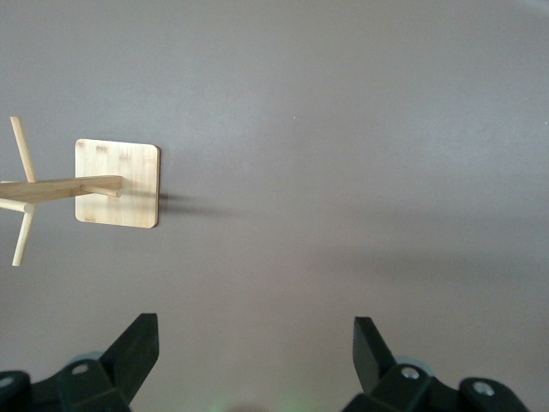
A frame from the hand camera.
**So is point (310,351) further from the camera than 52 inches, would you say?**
no

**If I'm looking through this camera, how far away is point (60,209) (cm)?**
65.5 centimetres

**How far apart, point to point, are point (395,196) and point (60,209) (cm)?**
65.4 centimetres

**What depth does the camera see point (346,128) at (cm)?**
61.4 centimetres

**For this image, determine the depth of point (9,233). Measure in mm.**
666 millimetres

